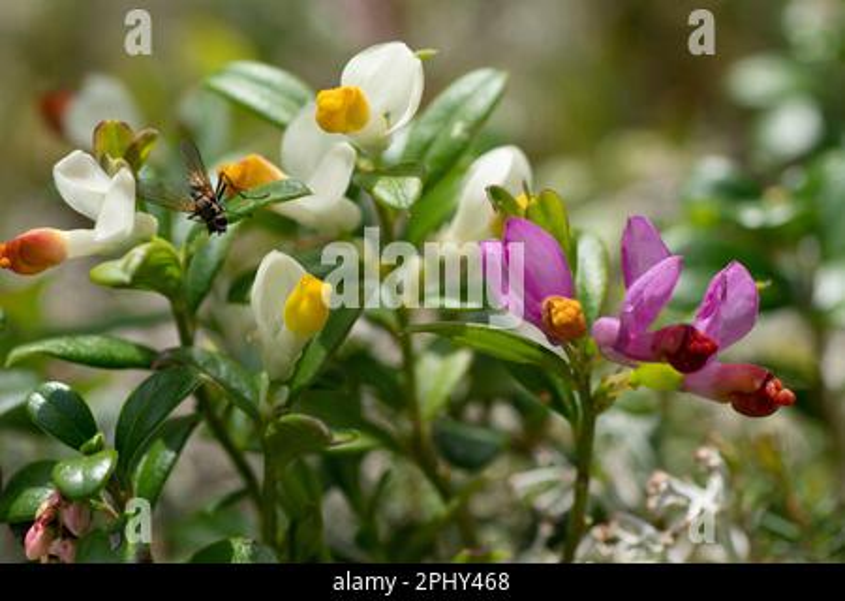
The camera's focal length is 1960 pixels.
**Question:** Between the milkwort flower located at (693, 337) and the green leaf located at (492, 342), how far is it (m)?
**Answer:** 0.019 meters

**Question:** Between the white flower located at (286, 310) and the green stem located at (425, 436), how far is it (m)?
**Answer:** 0.035 meters

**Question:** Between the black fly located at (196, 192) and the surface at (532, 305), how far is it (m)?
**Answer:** 0.033 meters

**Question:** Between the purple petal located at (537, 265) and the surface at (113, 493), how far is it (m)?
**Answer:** 0.043 meters

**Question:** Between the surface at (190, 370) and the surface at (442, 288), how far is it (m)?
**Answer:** 0.025 meters

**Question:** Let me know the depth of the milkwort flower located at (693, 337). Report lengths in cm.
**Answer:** 16.6 centimeters

